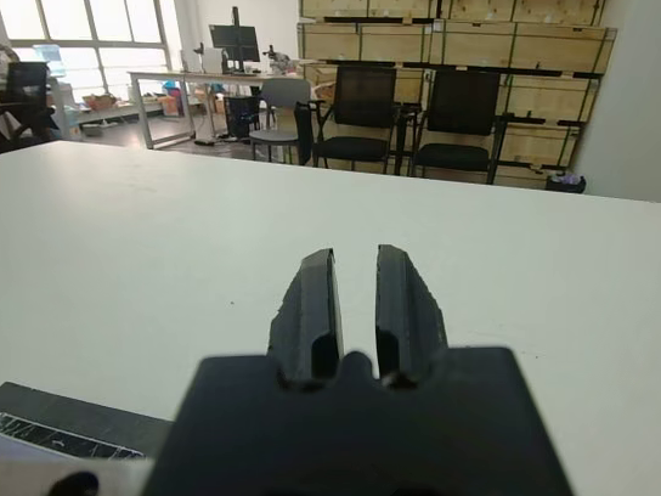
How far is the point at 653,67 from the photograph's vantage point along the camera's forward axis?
185.1 cm

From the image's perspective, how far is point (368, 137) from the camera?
2571mm

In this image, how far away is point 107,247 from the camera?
37.6 cm

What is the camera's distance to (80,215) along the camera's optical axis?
448 millimetres

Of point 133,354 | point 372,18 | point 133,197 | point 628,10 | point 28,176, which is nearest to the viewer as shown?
point 133,354

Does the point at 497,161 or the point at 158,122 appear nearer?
the point at 497,161

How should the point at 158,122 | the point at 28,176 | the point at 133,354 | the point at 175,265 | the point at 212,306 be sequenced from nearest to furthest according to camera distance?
1. the point at 133,354
2. the point at 212,306
3. the point at 175,265
4. the point at 28,176
5. the point at 158,122

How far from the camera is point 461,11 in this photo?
244.5 cm

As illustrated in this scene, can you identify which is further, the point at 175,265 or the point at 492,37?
the point at 492,37

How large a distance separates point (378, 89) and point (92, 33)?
10.749ft

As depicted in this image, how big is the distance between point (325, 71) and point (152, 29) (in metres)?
2.847

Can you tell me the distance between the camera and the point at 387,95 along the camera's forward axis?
246.6cm

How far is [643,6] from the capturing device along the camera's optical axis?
1.829 metres

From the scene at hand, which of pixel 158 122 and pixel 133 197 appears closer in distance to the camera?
pixel 133 197

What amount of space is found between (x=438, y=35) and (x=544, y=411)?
2.760 meters

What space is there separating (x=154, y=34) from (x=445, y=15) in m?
3.635

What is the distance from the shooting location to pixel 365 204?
0.485 meters

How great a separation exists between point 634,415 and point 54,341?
1.203ft

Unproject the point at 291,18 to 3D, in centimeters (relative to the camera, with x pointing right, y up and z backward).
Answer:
(-38.5, 229.0, -381.6)

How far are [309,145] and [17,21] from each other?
2.957m

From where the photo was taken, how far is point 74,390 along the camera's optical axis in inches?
8.45

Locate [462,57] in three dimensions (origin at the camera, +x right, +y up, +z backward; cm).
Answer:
(86.9, 125.0, -238.7)

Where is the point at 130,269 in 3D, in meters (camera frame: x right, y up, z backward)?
(-0.176, -0.020, -0.337)
